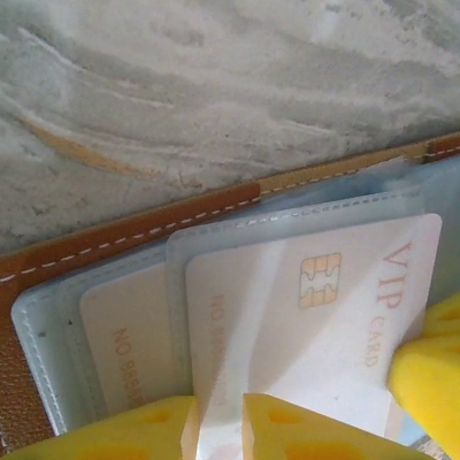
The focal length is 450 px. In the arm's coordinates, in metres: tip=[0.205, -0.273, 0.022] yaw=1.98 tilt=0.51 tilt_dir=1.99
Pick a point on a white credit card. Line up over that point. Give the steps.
White credit card: at (300, 320)
Where the gripper would land: (216, 418)
Offset right in the picture ~ 0.018 m
Offset up in the picture ~ 0.019 m
Picture right, in the arm's axes = (cos(yaw), sin(yaw)) = (cos(1.98), sin(1.98)) = (-0.398, 0.917)
Picture up, in the arm's axes = (-sin(yaw), cos(yaw)) = (-0.917, -0.398)
Move = offset right * picture right + offset up * picture up = 0.018 * (-0.398, 0.917) + 0.019 * (-0.917, -0.398) = (-0.025, 0.009) m
Target = tip + move = (0.205, -0.273) + (-0.025, 0.009) = (0.180, -0.264) m
Distance to move = sqrt((-0.025)**2 + 0.009**2) = 0.027 m
Lined up already (within 0.02 m)? 0.027 >= 0.02, so no
